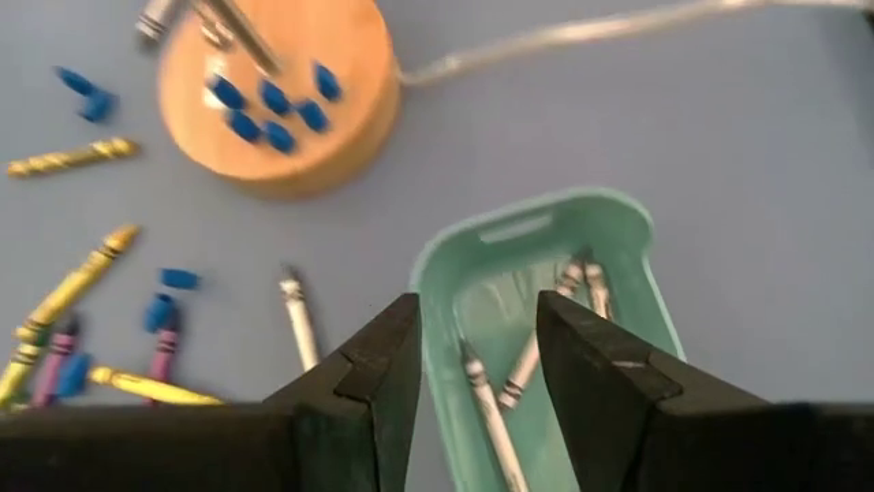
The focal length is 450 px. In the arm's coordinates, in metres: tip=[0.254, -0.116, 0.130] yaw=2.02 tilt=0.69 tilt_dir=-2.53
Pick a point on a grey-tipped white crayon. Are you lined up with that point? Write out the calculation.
Grey-tipped white crayon: at (474, 368)
Going straight down, the gripper lands at: (489, 359)
Gap right in the picture: about -0.008 m
Gap up in the picture: about -0.004 m
Picture right, in the arm's axes = (cos(yaw), sin(yaw)) = (cos(2.02), sin(2.02)) = (-0.434, 0.901)
Picture up, in the arm's axes = (-sin(yaw), cos(yaw)) = (-0.901, -0.434)
Move = gap right * picture right + gap up * picture up = -0.008 * (-0.434, 0.901) + (-0.004) * (-0.901, -0.434) = (0.007, -0.005) m
Goal = tip + move = (0.254, -0.116) + (0.007, -0.005) = (0.261, -0.121) m
Length of the move = sqrt(0.007^2 + (-0.005)^2) = 0.009 m
Lined up (within 0.02 m)? 0.009 < 0.02, so yes
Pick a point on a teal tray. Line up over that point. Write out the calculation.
Teal tray: at (493, 260)
Going straight down, the gripper lands at: (489, 359)
Gap right in the picture: about 0.004 m
Gap up in the picture: about 0.050 m
Picture right, in the arm's axes = (cos(yaw), sin(yaw)) = (cos(2.02), sin(2.02)) = (-0.434, 0.901)
Picture up, in the arm's axes = (-sin(yaw), cos(yaw)) = (-0.901, -0.434)
Move = gap right * picture right + gap up * picture up = 0.004 * (-0.434, 0.901) + 0.050 * (-0.901, -0.434) = (-0.047, -0.018) m
Goal = tip + move = (0.254, -0.116) + (-0.047, -0.018) = (0.207, -0.134) m
Length of the move = sqrt((-0.047)^2 + (-0.018)^2) = 0.050 m
Already lined up (within 0.02 m)? 0.050 >= 0.02, so no
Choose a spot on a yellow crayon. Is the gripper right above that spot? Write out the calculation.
Yellow crayon: at (111, 149)
Going straight down, the gripper lands at: (489, 359)
Gap right in the picture: about -0.240 m
Gap up in the picture: about 0.133 m
Picture right, in the arm's axes = (cos(yaw), sin(yaw)) = (cos(2.02), sin(2.02)) = (-0.434, 0.901)
Picture up, in the arm's axes = (-sin(yaw), cos(yaw)) = (-0.901, -0.434)
Move = gap right * picture right + gap up * picture up = -0.240 * (-0.434, 0.901) + 0.133 * (-0.901, -0.434) = (-0.016, -0.274) m
Goal = tip + move = (0.254, -0.116) + (-0.016, -0.274) = (0.238, -0.390) m
Length of the move = sqrt((-0.016)^2 + (-0.274)^2) = 0.274 m
Lined up (within 0.02 m)? 0.274 >= 0.02, so no
